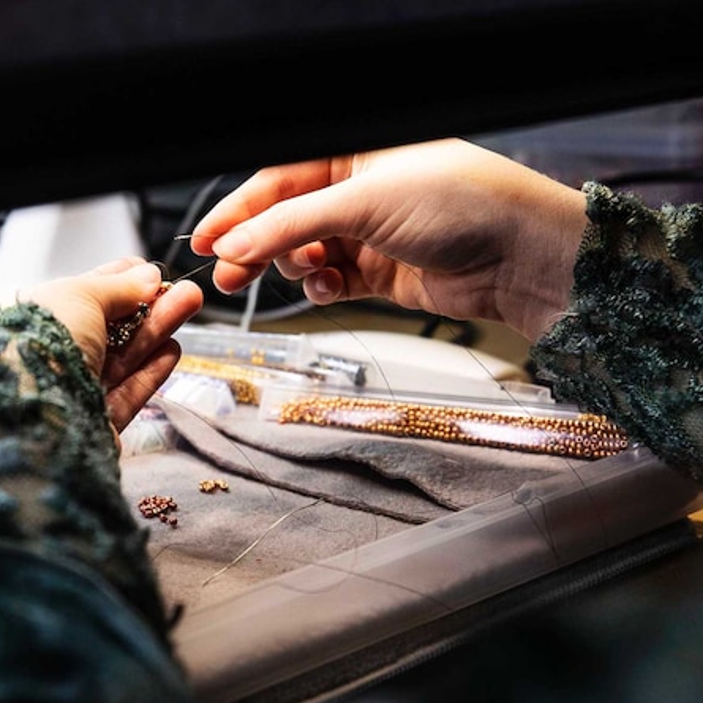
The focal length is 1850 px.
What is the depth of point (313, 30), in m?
0.448
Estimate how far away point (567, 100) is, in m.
0.478
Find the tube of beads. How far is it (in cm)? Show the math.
Pixel: (455, 424)
Edge pixels: (263, 405), (626, 439)
Size in pixels = sqrt((626 - 263)**2 + (439 - 405)**2) = 365 px
Real size ~ 14.0 cm
Distance from the camera = focal length * real size / size in pixels = 1850 * 14.0 / 365 = 71.0 cm
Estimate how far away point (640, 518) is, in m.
0.632
